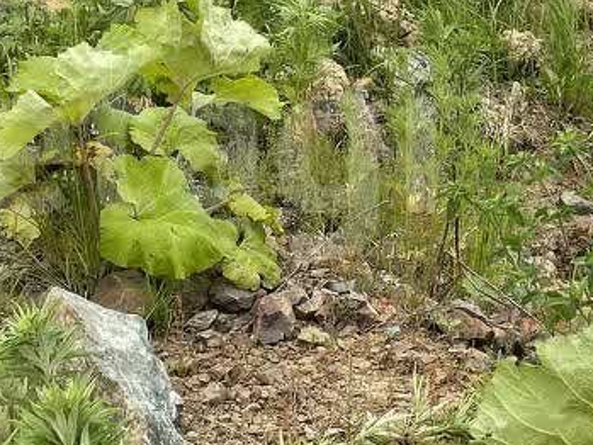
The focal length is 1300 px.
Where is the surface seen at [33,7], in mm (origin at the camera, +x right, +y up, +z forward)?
(-901, 735, 4363)

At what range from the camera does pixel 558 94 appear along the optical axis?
14.6 ft

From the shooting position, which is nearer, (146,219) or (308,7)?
(146,219)

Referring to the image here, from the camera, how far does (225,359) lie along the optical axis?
313 cm

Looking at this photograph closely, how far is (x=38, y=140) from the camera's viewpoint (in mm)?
3456

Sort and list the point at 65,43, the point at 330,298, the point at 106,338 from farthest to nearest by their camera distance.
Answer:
the point at 65,43
the point at 330,298
the point at 106,338

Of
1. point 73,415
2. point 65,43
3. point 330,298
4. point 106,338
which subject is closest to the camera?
point 73,415

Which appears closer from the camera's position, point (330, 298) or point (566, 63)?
point (330, 298)

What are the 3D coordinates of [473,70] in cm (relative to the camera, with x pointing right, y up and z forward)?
(59, 51, 436)

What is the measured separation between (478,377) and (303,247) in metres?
0.71

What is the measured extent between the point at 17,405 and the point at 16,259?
1.03 m

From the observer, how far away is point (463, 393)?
2.99 m

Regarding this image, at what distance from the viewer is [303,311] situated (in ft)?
10.7

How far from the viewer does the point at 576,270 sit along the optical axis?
3198mm

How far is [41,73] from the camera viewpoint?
318cm

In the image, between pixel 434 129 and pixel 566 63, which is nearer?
pixel 434 129

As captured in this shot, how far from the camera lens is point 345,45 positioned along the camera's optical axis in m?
4.56

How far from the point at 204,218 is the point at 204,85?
84 cm

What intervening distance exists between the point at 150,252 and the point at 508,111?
1.58 m

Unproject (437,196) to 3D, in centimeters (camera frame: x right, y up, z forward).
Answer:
(38, 7, 356)

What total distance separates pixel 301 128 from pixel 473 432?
1.94 meters

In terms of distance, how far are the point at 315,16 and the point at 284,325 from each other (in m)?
1.02

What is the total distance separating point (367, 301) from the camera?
10.9ft
